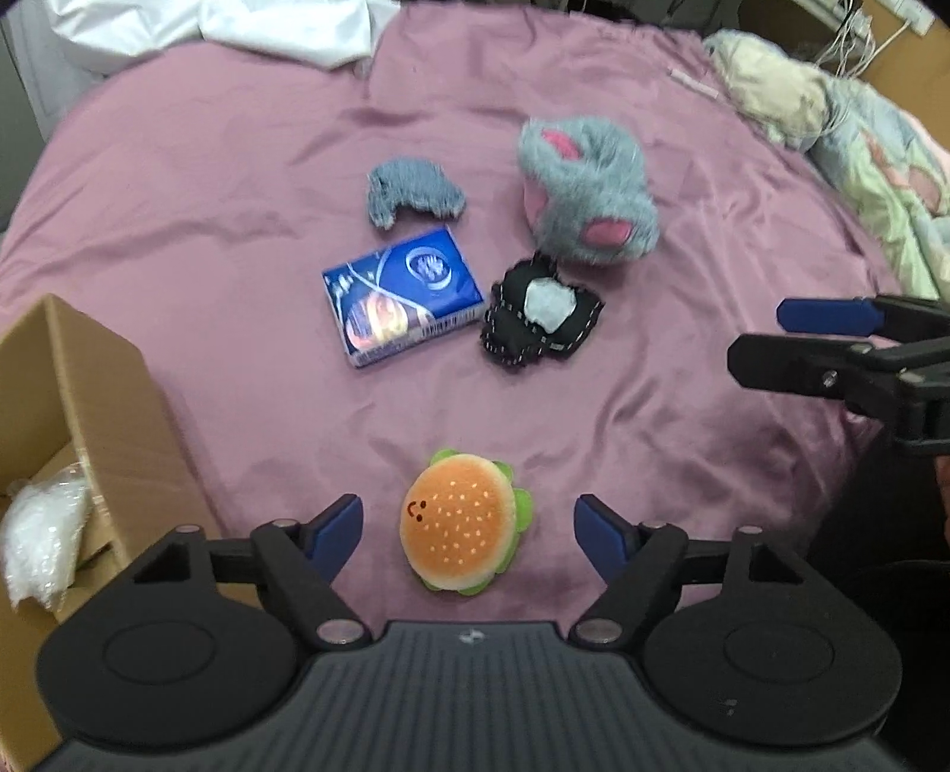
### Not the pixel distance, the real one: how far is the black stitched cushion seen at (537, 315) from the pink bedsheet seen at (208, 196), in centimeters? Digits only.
23.2

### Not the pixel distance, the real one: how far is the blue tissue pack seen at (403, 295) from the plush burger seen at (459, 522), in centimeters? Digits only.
10.8

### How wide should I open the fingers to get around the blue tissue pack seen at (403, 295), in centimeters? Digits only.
7.0

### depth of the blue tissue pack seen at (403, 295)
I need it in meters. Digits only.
0.207

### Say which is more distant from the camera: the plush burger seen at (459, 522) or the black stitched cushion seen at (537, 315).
black stitched cushion

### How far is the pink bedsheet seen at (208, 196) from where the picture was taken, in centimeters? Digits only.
23.8

